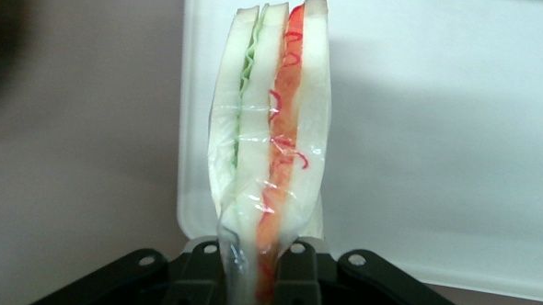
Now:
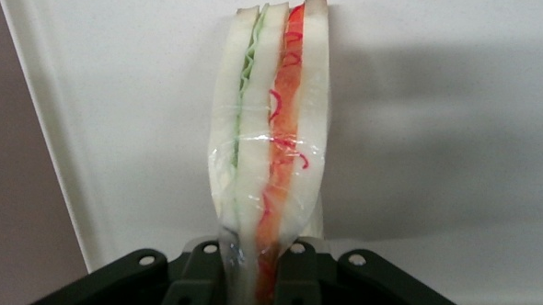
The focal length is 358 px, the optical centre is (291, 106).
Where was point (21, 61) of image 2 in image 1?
[186, 36]
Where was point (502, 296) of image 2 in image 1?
[483, 276]
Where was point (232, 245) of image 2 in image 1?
on the gripper
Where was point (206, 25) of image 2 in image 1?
[333, 43]
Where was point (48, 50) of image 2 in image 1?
[205, 32]
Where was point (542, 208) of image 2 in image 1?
[525, 218]
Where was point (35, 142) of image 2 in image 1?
[165, 98]
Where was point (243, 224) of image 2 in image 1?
moved
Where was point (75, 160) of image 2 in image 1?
[196, 118]
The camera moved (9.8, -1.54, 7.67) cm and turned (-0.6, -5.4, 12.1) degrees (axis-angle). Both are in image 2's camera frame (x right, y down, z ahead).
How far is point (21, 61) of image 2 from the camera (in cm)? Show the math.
Same point in image 1: (186, 36)
Lens distortion: small
Without the rotation = (186, 36) rotated by (0.6, 5.4, -12.1) degrees = (209, 53)
Disparity in x = 209 − 21 = 188 px
Pixels from centre = 209 − 291 = -82 px
Depth = (focal length × move right − pixels from centre × move ahead) ÷ disparity = (358 × 9.8 − (-82) × 7.67) ÷ 188 = (3508.4 − (-628.94)) ÷ 188 = 4137.34 ÷ 188 = 22.0 cm
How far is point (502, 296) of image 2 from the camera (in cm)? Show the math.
Same point in image 1: (483, 276)
Lens distortion: small
Without the rotation = (483, 276) rotated by (0.6, 5.4, -12.1) degrees = (561, 232)
Disparity in y = 232 − 296 = -64 px
Pixels from centre = 232 − 106 = 126 px
Depth = (focal length × move down − pixels from centre × move ahead) ÷ disparity = (358 × (-1.54) − 126 × 7.67) ÷ (-64) = (-551.32 − 966.42) ÷ (-64) = -1517.74 ÷ (-64) = 23.7 cm
